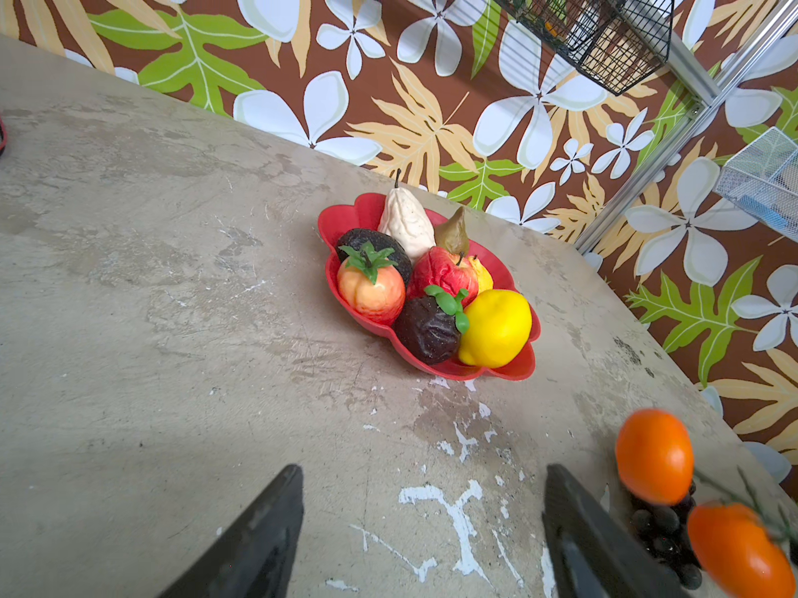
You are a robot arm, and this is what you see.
How far is the lemon at 494,339 from where the picture was taken in centimeters?
30.1cm.
How should the TCP move, along its own three axes, to reach the red fruit bowl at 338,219 in centimeters?
Left by 8.2cm / up by 0.1cm / forward by 27.2cm.
how far sideways is the lemon at 494,339 from the tool tip
Give it in centimeters.
Right by 6.6cm.
